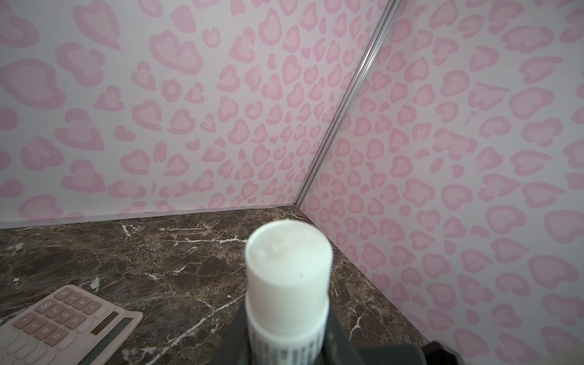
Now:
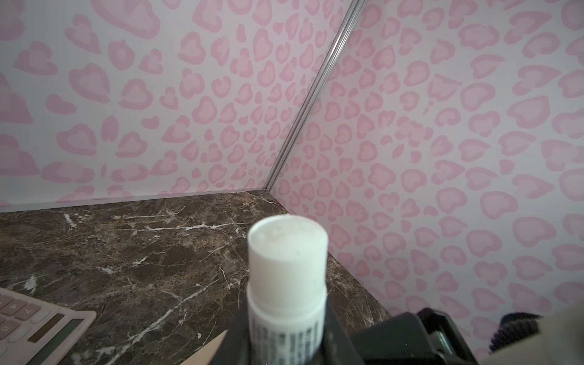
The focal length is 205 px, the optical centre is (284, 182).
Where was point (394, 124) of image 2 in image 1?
[430, 136]
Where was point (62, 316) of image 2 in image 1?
[117, 314]
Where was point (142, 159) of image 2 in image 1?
[185, 177]
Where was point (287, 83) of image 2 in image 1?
[316, 102]
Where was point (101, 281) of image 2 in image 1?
[148, 286]
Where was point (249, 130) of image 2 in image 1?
[279, 148]
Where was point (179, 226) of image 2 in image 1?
[214, 238]
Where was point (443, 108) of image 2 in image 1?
[488, 118]
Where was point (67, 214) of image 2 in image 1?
[124, 225]
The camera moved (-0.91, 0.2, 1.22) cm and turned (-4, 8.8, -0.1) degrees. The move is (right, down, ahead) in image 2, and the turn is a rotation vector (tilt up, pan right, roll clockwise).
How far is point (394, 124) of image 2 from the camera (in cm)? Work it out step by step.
Same point in image 1: (430, 136)
Lens distortion: small
Corrected for the turn = (430, 136) rotated by (4, -8.8, 0.1) degrees = (389, 126)
Parallax in x = 389 - 394 = -5 px, too small to triangulate
Depth: about 68.4 cm
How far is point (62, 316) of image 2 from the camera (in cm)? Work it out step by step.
Same point in image 1: (117, 314)
Lens distortion: small, but non-square pixels can throw off triangulation
Depth: about 26.6 cm
